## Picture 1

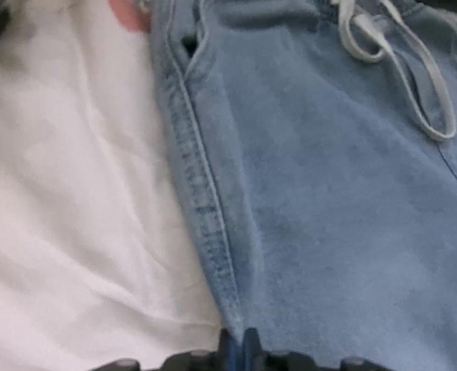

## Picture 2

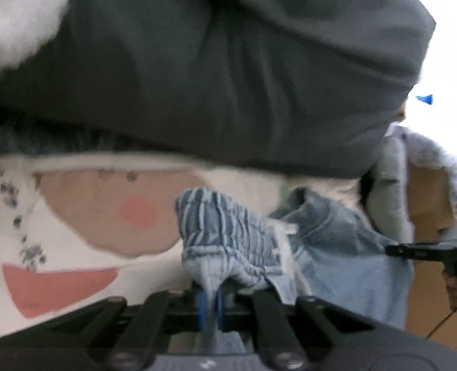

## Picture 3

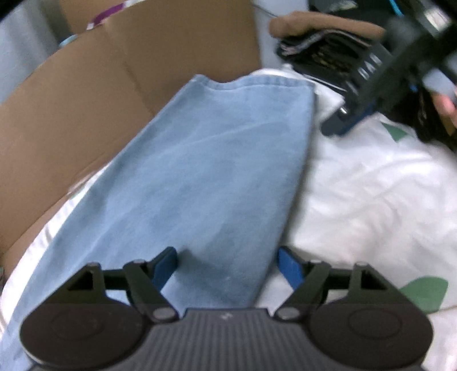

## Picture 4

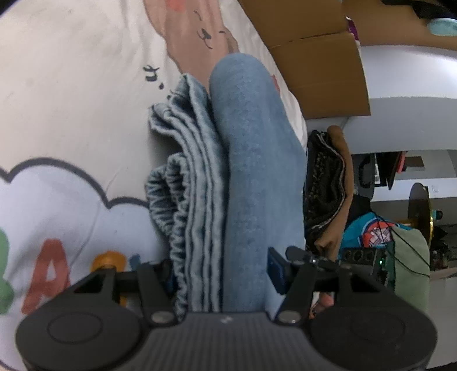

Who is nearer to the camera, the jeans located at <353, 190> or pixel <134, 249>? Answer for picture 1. pixel <134, 249>
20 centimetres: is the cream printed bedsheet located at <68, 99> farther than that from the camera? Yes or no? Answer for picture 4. no
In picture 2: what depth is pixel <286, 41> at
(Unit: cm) 27.7 centimetres
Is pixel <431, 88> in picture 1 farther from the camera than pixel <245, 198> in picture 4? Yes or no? yes
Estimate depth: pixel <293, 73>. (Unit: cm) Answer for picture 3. 30.7 centimetres
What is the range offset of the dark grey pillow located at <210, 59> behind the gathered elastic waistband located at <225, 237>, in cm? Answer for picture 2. 13.0 centimetres
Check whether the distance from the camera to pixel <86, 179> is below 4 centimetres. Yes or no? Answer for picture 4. no
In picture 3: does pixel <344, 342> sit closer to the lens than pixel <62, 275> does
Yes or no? yes
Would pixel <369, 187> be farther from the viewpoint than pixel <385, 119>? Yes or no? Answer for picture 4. yes
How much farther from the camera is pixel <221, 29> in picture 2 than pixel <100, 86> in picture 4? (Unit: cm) 15.2 centimetres
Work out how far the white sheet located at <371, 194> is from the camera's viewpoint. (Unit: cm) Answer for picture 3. 15.3 centimetres
